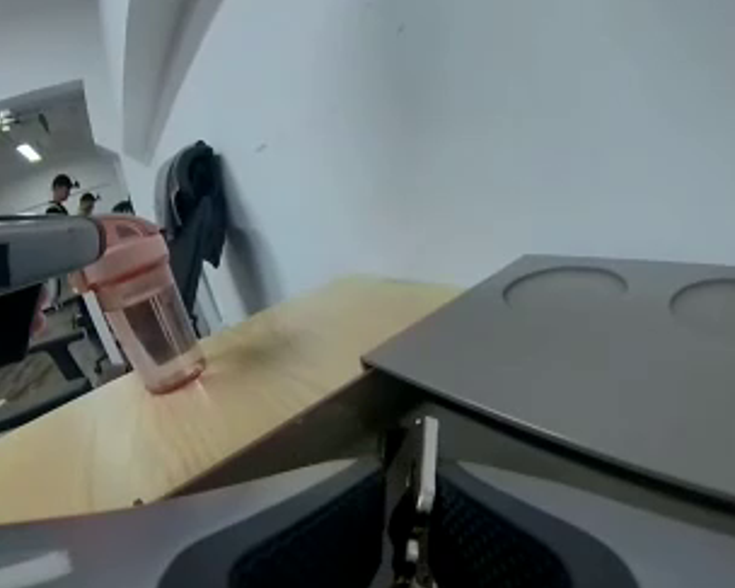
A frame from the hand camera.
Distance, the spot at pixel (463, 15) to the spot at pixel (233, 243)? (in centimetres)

103.6 cm

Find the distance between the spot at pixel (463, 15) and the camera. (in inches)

11.0 in

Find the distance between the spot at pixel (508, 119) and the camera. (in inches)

11.4 in

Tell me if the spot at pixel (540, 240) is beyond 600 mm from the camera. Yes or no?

no

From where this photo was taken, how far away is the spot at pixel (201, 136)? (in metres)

1.089 m

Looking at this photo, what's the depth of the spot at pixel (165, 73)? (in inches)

49.7 in

